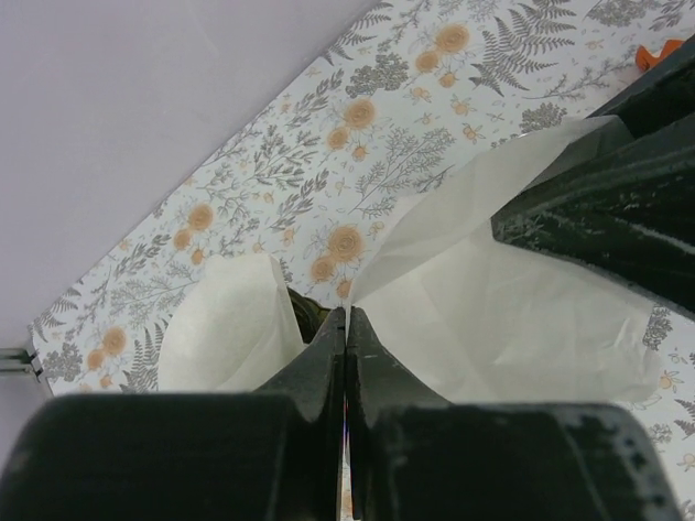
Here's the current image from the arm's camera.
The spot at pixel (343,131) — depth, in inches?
22.1
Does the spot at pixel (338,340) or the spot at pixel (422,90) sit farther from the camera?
spot at pixel (422,90)
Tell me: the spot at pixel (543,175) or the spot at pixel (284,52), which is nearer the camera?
spot at pixel (543,175)
